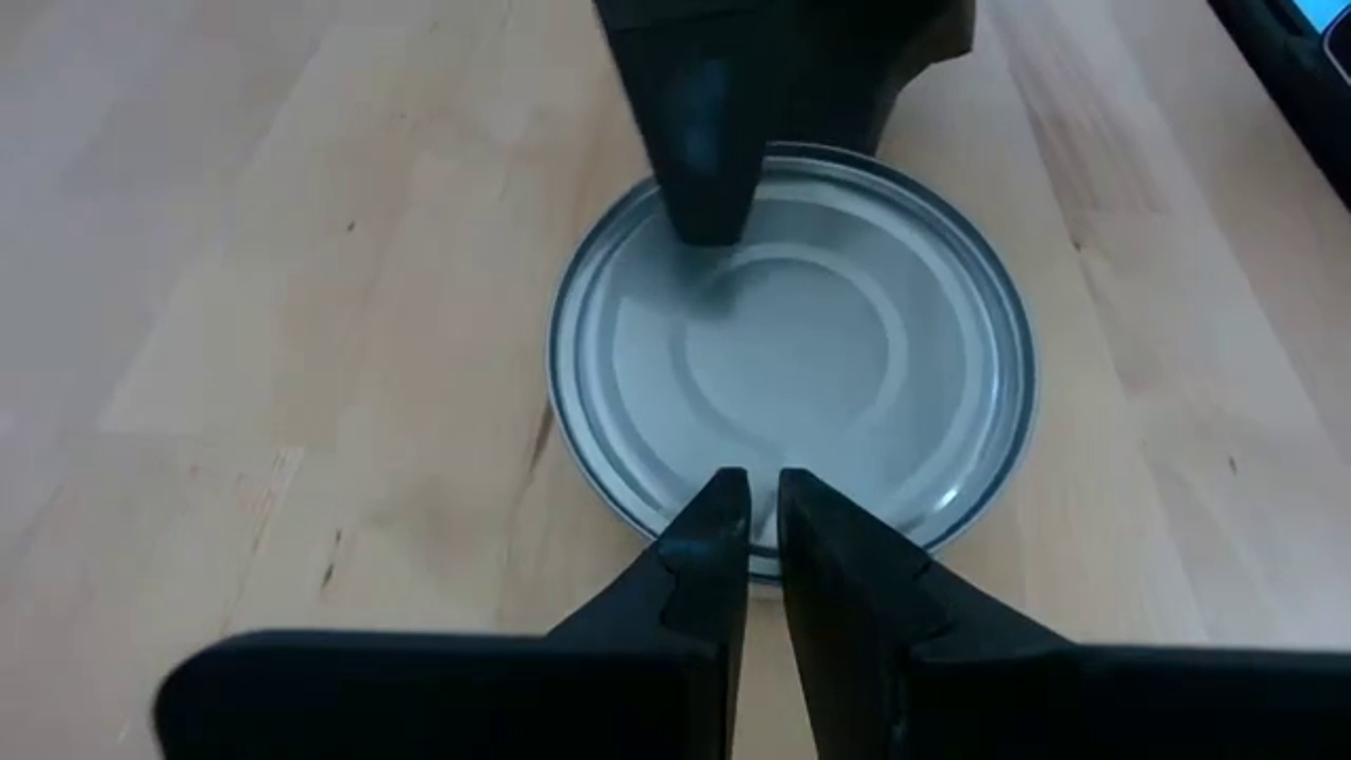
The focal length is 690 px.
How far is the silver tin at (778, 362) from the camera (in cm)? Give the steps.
Physical size ≈ 8.8 cm
Endpoints: (555, 406), (1024, 315)
Size in pixels = √((1024 − 555)² + (406 − 315)²) = 478 px
Distance = focal length × physical size ÷ size in pixels = 690 × 8.8 ÷ 478 = 12.7 cm
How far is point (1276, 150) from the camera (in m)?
0.21
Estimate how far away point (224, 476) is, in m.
0.14
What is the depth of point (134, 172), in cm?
18.2
